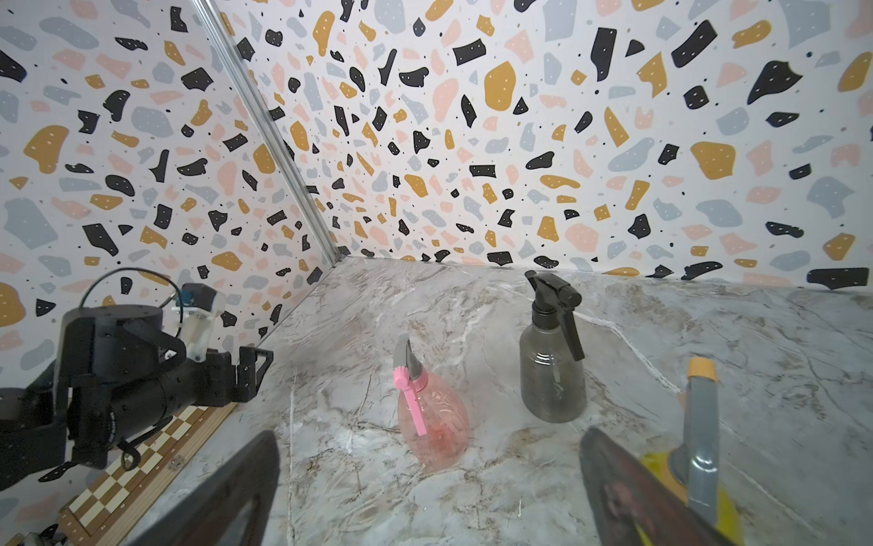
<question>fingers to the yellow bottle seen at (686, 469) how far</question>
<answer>Roughly 20.7 cm.</answer>
